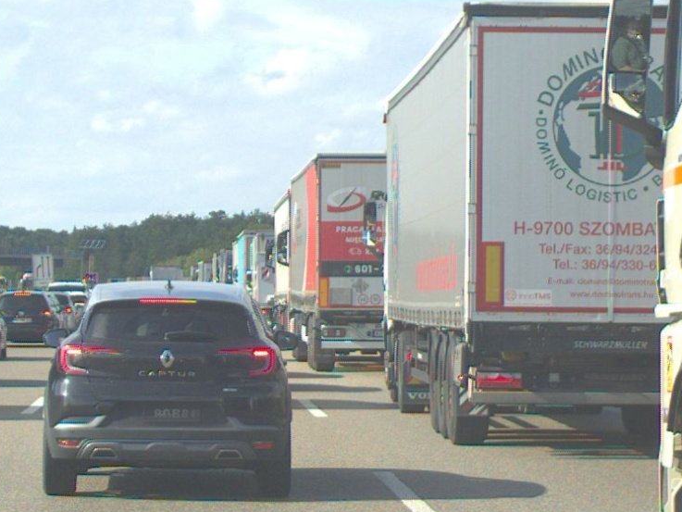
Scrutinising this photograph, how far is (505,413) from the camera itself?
99.5ft

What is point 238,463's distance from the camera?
72.6ft

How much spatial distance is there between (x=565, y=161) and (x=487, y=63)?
4.73 ft

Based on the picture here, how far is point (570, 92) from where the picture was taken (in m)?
28.0

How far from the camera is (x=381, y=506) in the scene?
2174 cm

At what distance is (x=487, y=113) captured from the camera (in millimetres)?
27933

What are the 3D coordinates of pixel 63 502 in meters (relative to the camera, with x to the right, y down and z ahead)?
(-1.94, 1.71, 22.08)

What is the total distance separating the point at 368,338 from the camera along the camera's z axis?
57.5 metres

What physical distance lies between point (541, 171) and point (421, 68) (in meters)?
1.39

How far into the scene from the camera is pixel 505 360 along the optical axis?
1173 inches

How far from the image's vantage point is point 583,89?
28.0 metres

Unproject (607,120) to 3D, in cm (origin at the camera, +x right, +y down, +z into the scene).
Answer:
(234, -118, 2797)

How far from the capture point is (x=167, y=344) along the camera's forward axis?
72.6 feet

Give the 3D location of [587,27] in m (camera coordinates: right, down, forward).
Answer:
(2.16, -2.00, 28.07)
